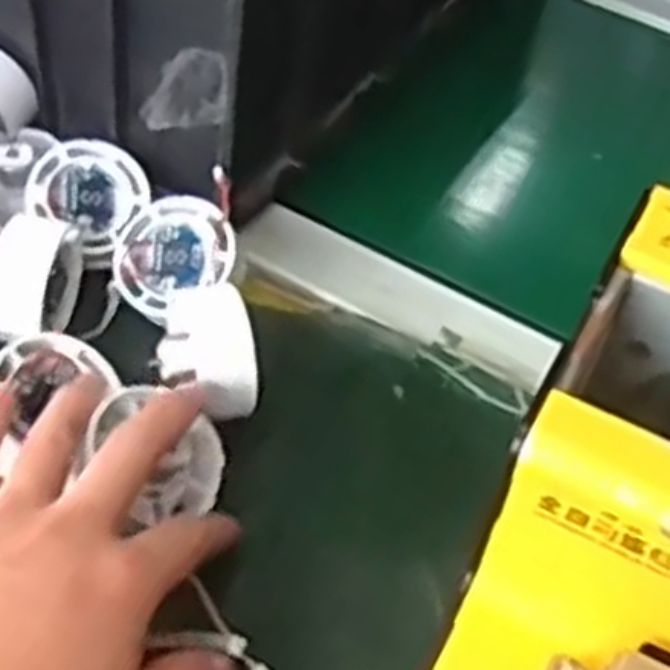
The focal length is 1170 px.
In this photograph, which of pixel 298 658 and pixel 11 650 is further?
pixel 298 658

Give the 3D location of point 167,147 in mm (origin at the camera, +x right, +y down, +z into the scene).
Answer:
(-78, -87, 533)

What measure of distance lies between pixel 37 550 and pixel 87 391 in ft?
0.271

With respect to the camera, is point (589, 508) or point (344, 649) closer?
point (589, 508)

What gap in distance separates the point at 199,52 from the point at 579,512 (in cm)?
27.1

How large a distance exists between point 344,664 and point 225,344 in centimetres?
12.6

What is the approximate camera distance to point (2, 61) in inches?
21.40

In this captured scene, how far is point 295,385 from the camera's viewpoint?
499 millimetres

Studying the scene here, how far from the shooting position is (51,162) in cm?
52.0

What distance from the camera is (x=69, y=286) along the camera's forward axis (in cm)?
50.8

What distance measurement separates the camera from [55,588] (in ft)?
1.102

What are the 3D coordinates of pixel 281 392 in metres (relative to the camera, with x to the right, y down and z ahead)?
(-0.023, 0.024, 0.496)

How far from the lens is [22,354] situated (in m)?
0.443

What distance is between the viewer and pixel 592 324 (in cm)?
33.9

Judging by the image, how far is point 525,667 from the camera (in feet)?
1.087

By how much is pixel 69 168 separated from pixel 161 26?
0.266 feet

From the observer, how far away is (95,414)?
0.417 meters

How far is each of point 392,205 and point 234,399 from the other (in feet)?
1.118

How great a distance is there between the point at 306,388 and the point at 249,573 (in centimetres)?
9.2

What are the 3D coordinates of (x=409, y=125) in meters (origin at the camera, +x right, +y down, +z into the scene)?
(0.047, -0.132, 0.728)
